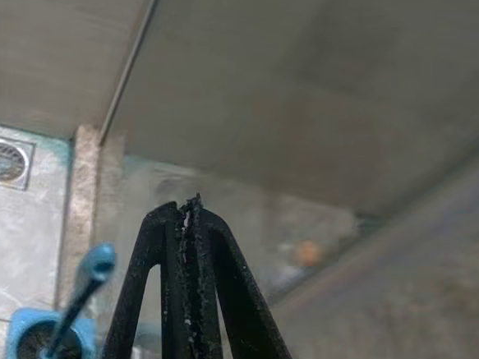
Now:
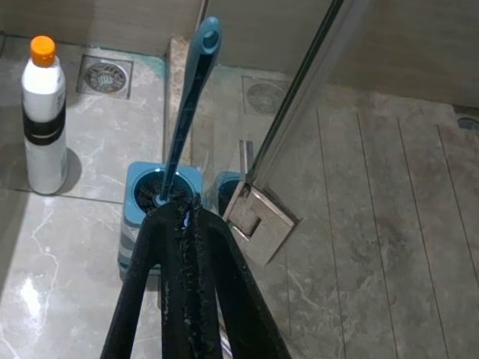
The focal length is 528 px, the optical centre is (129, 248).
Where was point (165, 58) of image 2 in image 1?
[71, 145]
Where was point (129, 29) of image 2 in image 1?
[32, 111]
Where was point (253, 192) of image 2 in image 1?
out of view
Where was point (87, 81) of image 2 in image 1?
out of view
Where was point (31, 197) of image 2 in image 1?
out of view
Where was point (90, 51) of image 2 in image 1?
out of view
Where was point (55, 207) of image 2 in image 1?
out of view
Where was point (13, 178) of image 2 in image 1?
out of view
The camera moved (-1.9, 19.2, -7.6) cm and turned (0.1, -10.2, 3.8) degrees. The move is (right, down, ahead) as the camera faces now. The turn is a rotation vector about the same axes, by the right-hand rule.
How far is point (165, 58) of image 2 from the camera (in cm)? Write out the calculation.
In image 1: (71, 145)
Lens distortion: small
Corrected for the turn = (71, 145) rotated by (-0.1, 10.2, -3.8) degrees = (159, 147)
Shift in y = 147 − 58 = 89 px
Pixels from centre = 147 − 248 = -101 px
Depth = (focal length × move down − pixels from centre × move ahead) ÷ shift = (528 × 19.2 − (-101) × (-7.6)) ÷ 89 = (10137.6 − 767.6) ÷ 89 = 9370 ÷ 89 = 105.3 cm
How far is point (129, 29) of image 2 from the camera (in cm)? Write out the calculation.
In image 1: (32, 111)
Lens distortion: small
Corrected for the turn = (32, 111) rotated by (-0.1, 10.2, -3.8) degrees = (118, 118)
Shift in y = 118 − 29 = 89 px
Pixels from centre = 118 − 248 = -130 px
Depth = (focal length × move down − pixels from centre × move ahead) ÷ shift = (528 × 19.2 − (-130) × (-7.6)) ÷ 89 = (10137.6 − 988) ÷ 89 = 9149.6 ÷ 89 = 102.8 cm
